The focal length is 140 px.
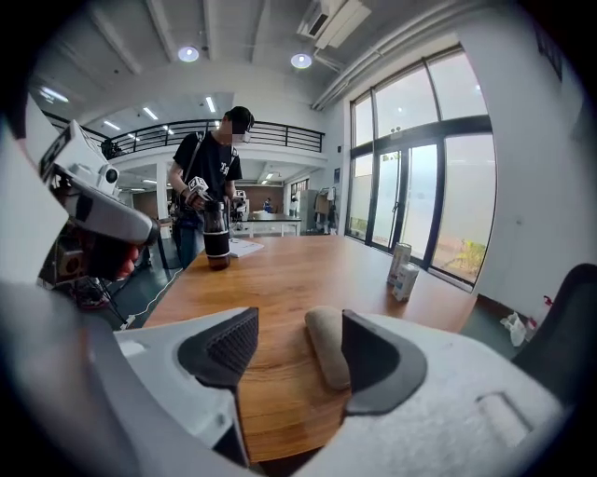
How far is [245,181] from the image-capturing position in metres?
6.771

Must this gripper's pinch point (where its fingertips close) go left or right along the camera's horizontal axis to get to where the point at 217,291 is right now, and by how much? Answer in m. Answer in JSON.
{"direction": "left", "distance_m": 0.237}

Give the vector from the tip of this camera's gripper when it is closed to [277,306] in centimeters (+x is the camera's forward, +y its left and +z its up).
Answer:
(22.9, 5.1, -11.7)

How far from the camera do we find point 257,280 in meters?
0.444

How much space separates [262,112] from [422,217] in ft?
17.502

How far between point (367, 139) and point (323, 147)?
1.795 metres

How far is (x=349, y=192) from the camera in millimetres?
4025

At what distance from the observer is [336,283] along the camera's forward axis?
451mm

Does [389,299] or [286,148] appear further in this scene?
[286,148]

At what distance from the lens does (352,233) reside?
425.2cm

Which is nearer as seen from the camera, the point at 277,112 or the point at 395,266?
the point at 395,266

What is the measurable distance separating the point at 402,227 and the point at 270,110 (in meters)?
5.207

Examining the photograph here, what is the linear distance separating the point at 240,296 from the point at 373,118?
4.541 meters

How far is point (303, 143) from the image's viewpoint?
14.183 feet

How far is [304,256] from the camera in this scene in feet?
2.225

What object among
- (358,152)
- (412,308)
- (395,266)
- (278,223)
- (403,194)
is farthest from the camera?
(358,152)

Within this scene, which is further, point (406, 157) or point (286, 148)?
point (286, 148)

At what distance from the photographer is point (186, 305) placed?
0.943 ft

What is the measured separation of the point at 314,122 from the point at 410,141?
11.722 feet

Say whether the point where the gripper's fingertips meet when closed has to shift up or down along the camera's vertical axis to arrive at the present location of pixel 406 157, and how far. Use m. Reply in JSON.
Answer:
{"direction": "up", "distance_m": 1.744}

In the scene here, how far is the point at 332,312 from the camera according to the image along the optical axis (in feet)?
0.785

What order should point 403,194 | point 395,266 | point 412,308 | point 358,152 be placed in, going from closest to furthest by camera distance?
point 412,308 < point 395,266 < point 403,194 < point 358,152

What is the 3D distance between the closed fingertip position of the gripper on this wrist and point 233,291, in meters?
0.346

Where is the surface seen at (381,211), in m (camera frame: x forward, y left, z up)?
(3.073, -1.949, 0.674)

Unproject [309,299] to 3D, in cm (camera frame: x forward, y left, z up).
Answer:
(36.9, -2.4, -16.6)

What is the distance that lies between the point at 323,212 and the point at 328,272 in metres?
3.945

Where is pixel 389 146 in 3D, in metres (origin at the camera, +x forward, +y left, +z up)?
(2.554, -2.020, 2.105)
